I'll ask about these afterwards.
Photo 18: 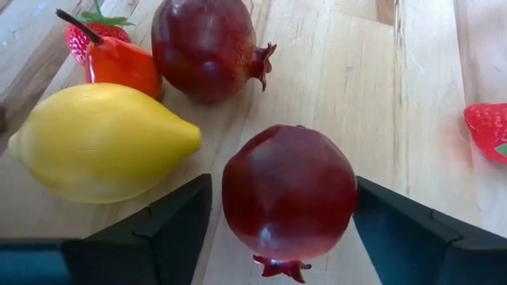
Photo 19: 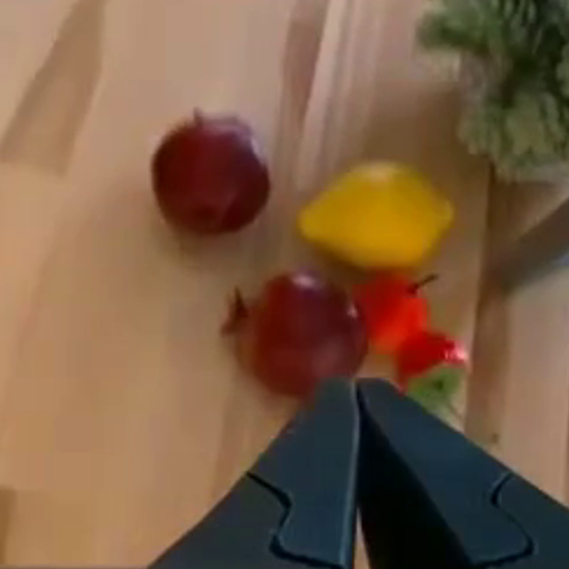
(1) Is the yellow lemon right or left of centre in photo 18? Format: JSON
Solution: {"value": "left"}
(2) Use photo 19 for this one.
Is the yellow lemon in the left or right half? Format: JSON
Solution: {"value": "right"}
